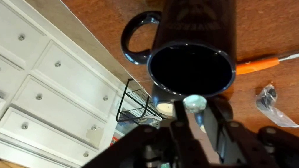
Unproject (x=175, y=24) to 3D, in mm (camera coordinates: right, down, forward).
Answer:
(22, -51, 188)

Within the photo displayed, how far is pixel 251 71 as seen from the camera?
297mm

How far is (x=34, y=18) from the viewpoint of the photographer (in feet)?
4.553

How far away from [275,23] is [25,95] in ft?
4.334

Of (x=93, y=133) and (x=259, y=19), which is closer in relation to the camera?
(x=259, y=19)

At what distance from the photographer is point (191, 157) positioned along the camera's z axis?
90 mm

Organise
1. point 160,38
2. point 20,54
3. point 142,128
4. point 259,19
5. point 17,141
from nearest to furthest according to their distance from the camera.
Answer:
point 142,128 < point 160,38 < point 259,19 < point 17,141 < point 20,54

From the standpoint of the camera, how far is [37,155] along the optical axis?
1240 millimetres

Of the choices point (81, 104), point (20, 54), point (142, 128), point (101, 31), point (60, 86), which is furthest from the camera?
point (81, 104)

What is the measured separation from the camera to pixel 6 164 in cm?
118.5

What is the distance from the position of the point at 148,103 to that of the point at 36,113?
70.2cm

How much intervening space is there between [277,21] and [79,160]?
1440 mm

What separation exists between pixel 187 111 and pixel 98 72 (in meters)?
1.592

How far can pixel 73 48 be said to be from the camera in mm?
1562

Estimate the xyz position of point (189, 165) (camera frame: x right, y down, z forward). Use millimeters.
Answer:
(16, 32, 84)

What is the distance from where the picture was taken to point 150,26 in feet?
0.957

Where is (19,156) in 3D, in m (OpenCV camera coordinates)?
(-0.707, 0.397, 1.175)

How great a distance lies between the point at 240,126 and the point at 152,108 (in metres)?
1.403

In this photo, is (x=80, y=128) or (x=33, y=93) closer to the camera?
(x=33, y=93)

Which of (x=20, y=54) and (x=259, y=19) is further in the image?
(x=20, y=54)

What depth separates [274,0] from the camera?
225 millimetres

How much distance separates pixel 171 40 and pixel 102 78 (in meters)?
1.581

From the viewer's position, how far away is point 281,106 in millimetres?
371
